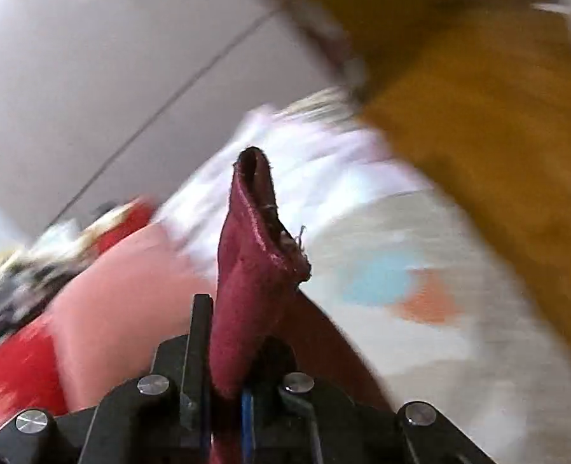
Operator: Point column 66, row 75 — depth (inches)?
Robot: 70.1
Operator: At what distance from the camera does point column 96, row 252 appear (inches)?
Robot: 45.9
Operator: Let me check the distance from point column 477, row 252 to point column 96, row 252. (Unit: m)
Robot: 1.102
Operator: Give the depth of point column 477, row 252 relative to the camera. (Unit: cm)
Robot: 48.0
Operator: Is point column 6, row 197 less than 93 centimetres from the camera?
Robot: No.
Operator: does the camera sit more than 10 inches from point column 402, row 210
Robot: Yes.
